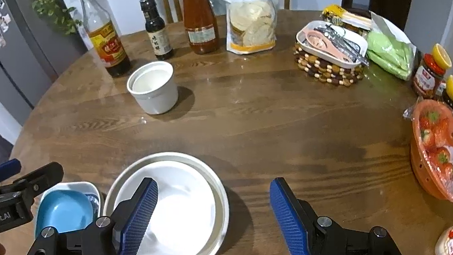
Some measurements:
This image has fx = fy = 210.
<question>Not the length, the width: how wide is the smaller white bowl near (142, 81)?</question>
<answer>7.4 cm</answer>
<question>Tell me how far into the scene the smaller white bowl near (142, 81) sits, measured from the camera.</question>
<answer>35.1 cm</answer>
